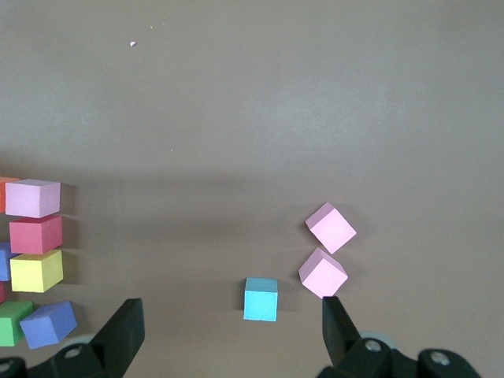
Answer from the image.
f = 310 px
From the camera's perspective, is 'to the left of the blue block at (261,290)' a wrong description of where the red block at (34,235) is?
no

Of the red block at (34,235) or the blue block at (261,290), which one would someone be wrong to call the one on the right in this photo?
the red block

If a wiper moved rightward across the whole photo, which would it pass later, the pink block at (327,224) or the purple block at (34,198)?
the pink block

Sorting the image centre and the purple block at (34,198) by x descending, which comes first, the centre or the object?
the centre

